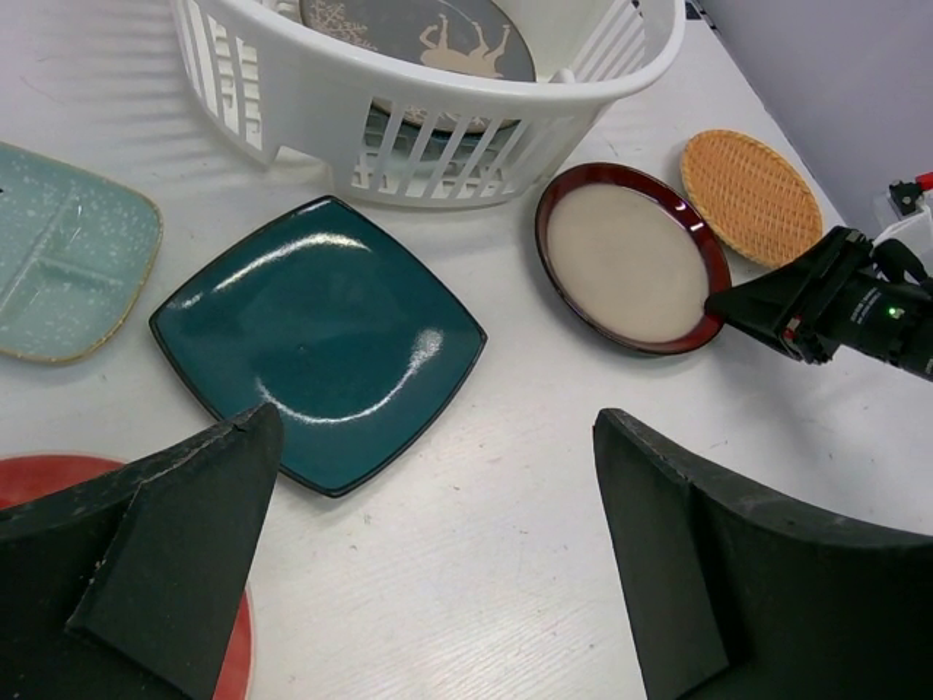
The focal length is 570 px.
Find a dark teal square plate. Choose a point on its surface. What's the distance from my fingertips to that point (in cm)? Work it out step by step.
Where the fingertips would meet: pixel (434, 420), depth ≈ 14.9 cm
Dark teal square plate: pixel (315, 320), depth ≈ 39.9 cm
Forward = object depth − fingertip depth = 39.9 − 14.9 = 25.0 cm
Right of the fingertips ≈ -9.2 cm
Down from the fingertips ≈ -4.1 cm
Distance = √(forward² + right² + down²) = √(25.0² + (-9.2)² + (-4.1)²) = 27.0 cm
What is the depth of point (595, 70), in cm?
54.4
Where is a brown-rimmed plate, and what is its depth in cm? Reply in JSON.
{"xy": [591, 174], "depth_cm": 54.8}
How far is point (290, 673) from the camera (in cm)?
32.9
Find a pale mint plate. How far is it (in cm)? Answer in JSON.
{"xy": [79, 234], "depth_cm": 37.9}
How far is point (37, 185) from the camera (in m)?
0.381
